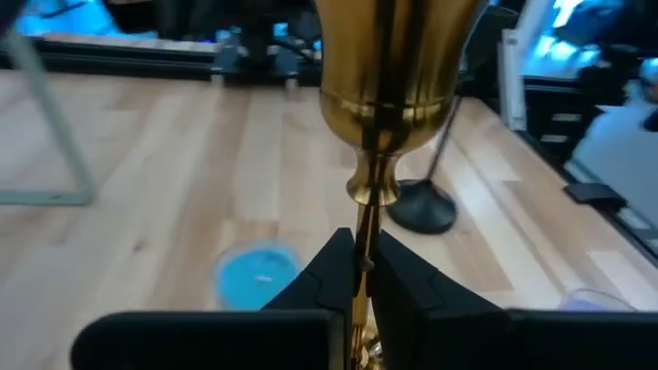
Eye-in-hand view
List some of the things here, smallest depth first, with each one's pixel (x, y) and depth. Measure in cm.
- blue round lid: [251, 278], 19.0 cm
- black round stand: [423, 208], 29.3 cm

